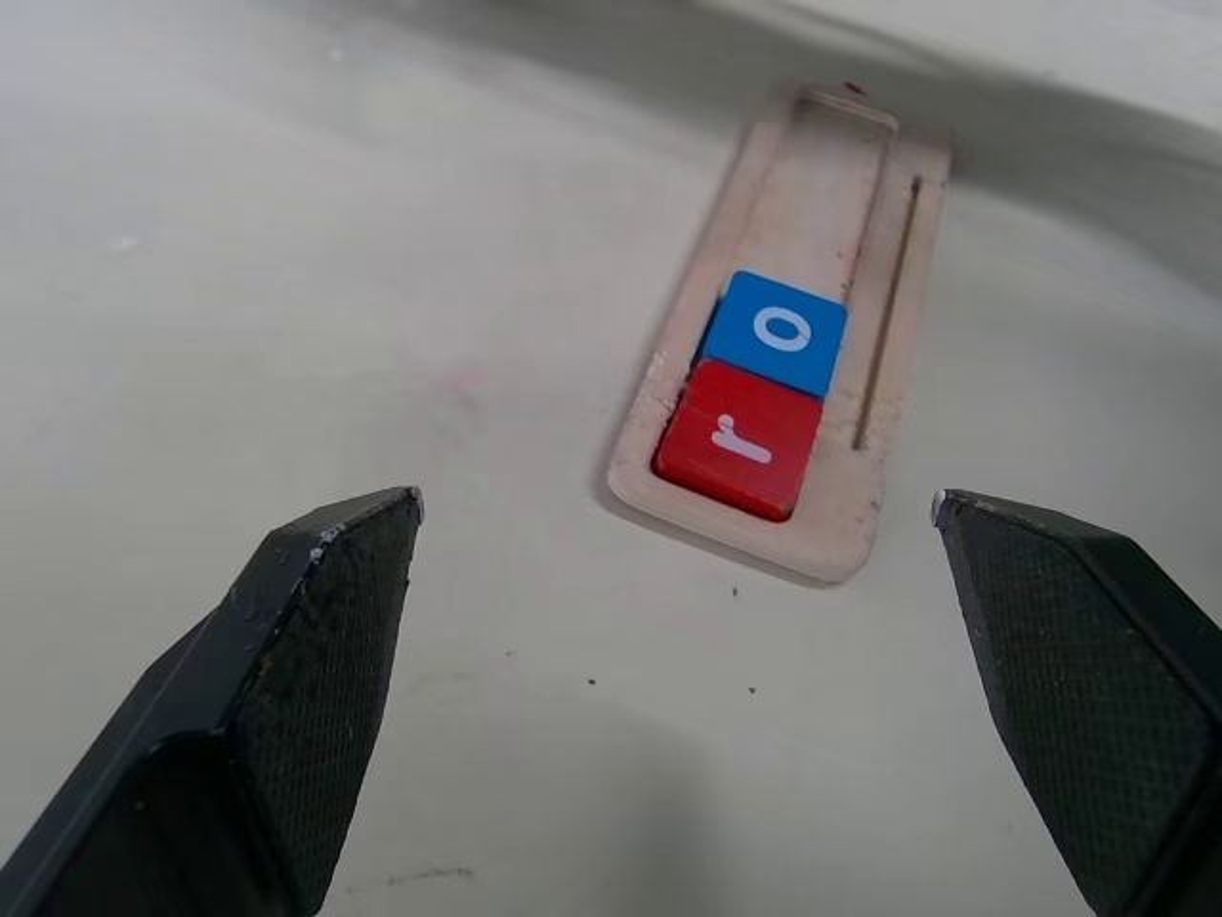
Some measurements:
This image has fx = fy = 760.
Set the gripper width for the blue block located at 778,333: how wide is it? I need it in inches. 1.1
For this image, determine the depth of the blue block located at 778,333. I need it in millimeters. 173
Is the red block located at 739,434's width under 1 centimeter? No
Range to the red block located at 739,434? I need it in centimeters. 15.8
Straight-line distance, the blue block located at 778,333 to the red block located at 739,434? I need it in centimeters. 3.0
